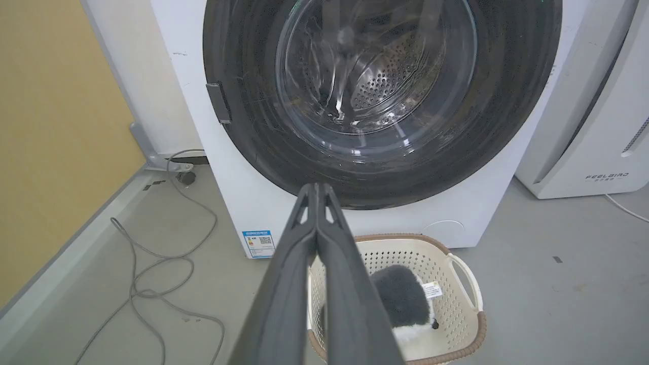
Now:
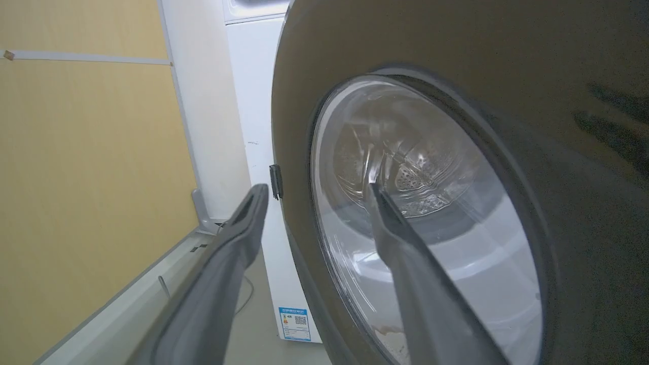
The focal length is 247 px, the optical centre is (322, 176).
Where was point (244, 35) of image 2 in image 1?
out of view
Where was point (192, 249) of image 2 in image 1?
[145, 187]
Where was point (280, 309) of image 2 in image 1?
[243, 233]
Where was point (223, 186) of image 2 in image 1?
[165, 116]
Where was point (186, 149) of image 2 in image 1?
[110, 75]
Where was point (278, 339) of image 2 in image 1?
[246, 259]
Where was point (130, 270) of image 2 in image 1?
[77, 216]
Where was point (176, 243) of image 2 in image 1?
[124, 183]
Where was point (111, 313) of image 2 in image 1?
[68, 259]
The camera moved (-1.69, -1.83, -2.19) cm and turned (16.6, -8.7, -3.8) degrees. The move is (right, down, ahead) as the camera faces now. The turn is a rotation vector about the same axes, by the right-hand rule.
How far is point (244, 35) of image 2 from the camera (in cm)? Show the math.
Match in image 1: out of view, so can't triangulate
Estimated depth ≈ 38.8 cm
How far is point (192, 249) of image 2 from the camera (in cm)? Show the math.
Match in image 1: (145, 187)
Lens distortion: small
Corrected for the turn = (145, 187) rotated by (-16.6, 8.7, 3.8) degrees = (187, 247)
Shift in x = 187 - 192 = -5 px, too small to triangulate
Estimated depth ≈ 109.7 cm
